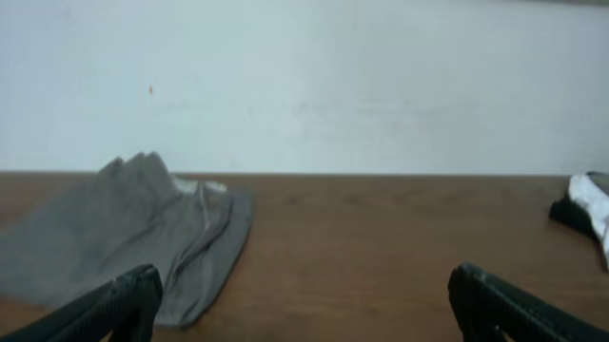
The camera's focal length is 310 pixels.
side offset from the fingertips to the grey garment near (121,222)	left: 244mm
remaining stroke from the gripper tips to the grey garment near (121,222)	261mm
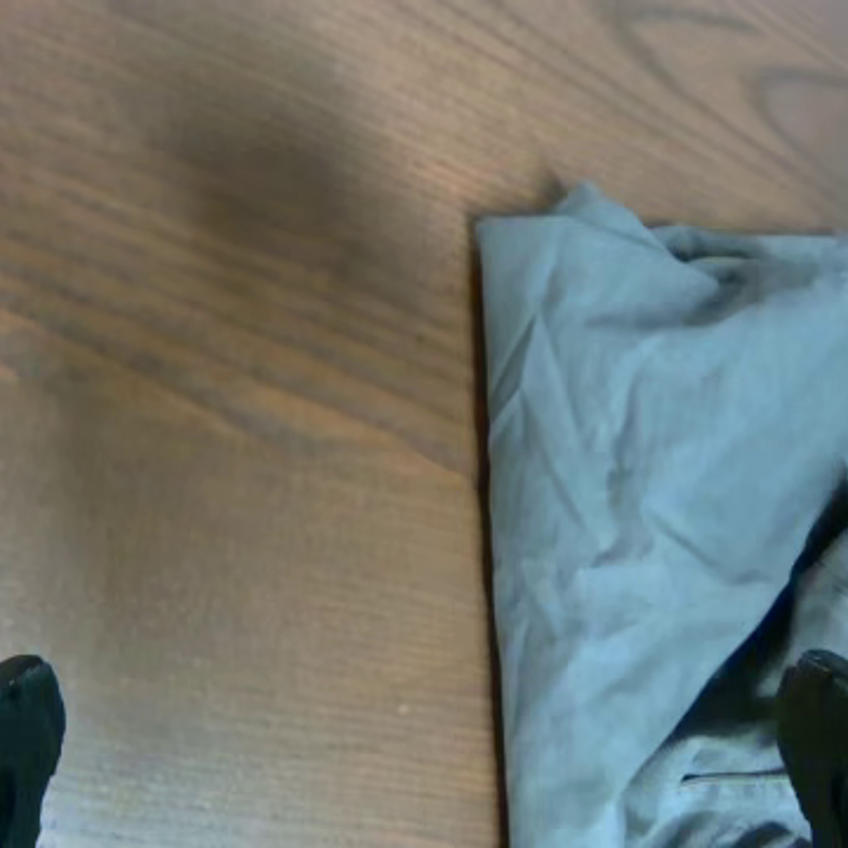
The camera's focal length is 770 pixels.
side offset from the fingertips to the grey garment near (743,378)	right: 144mm
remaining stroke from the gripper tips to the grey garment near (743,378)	247mm
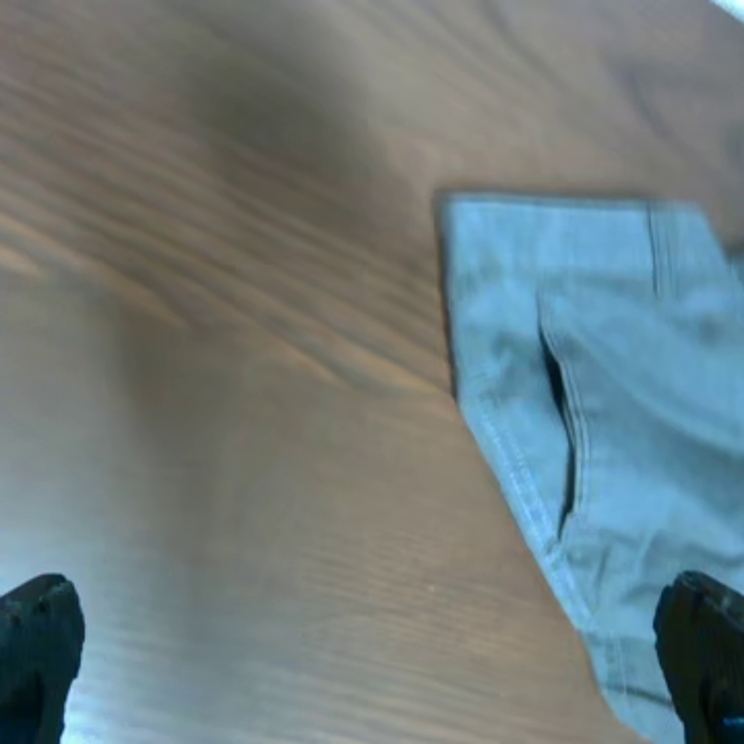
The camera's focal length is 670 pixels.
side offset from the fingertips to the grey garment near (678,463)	right: 173mm
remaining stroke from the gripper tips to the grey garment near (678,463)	247mm
